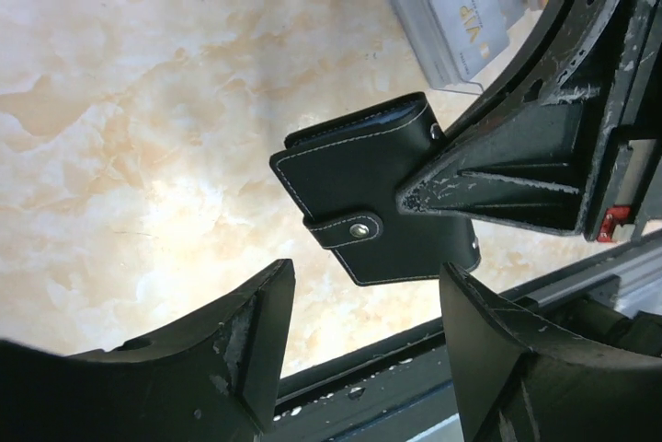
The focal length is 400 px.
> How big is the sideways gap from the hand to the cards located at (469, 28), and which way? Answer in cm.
Right 8 centimeters
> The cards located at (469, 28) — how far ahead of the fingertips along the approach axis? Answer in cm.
22 centimeters
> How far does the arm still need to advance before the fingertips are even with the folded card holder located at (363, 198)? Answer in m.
0.05 meters
